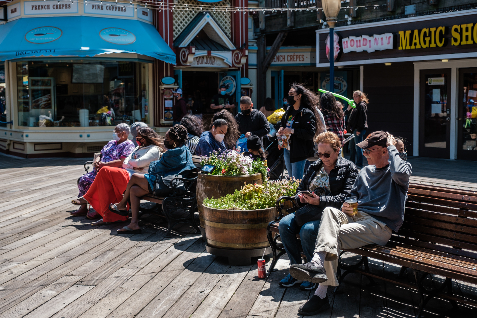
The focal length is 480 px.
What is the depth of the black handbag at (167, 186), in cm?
571.9
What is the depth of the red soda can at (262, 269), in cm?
421.1
